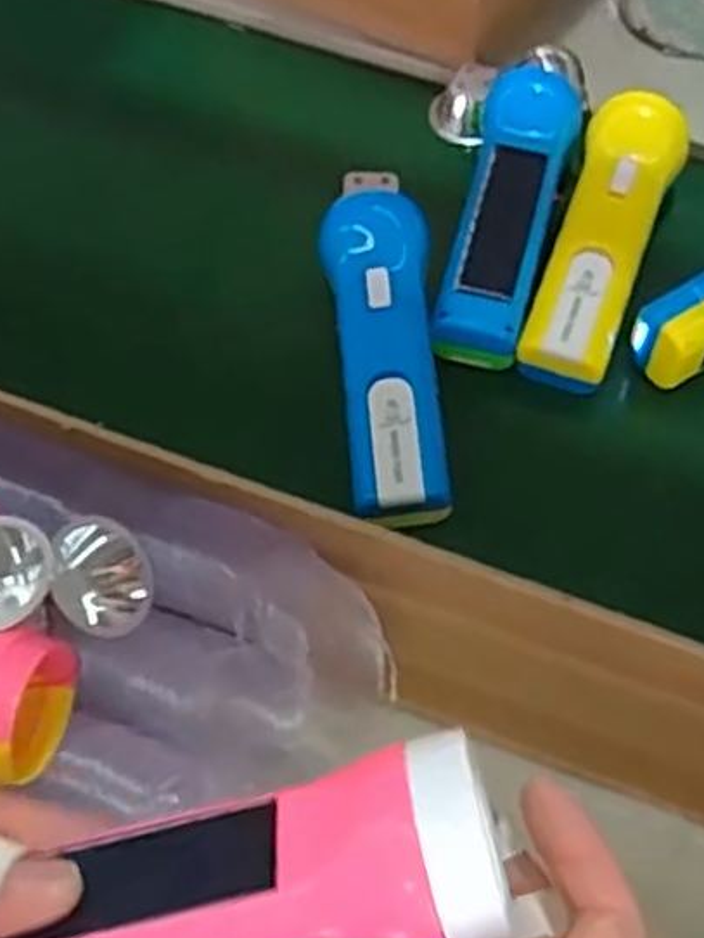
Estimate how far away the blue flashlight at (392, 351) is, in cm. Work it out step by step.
Edges: (370, 173), (401, 529)
Actual size: about 16.2 cm
Size in pixels = sqrt((401 - 370)^2 + (529 - 173)^2) = 357 px
Focal length: about 1080 px
Distance from the camera = focal length * actual size / size in pixels = 1080 * 16.2 / 357 = 49.0 cm
